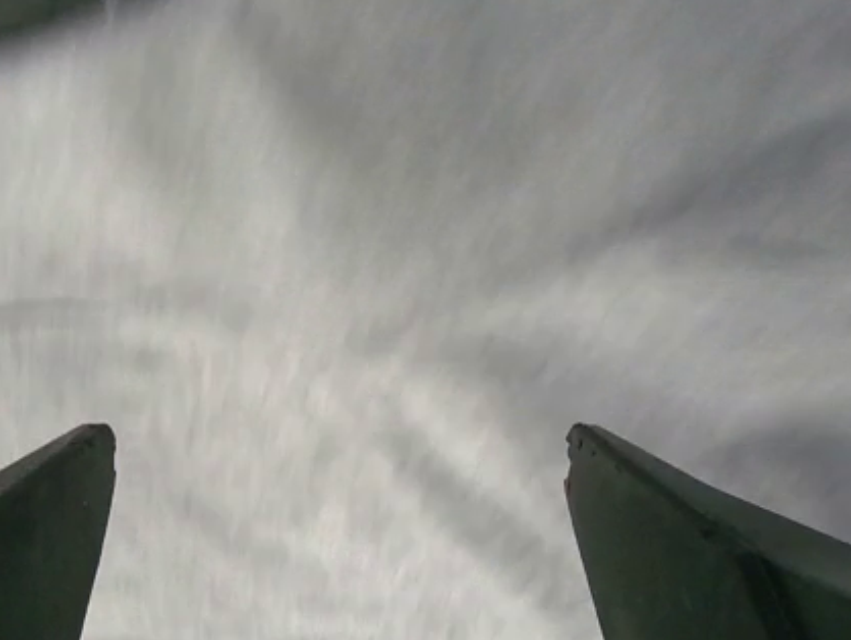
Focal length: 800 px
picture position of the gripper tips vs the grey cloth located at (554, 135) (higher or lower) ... lower
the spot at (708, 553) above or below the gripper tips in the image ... below
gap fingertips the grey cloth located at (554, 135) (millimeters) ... 79
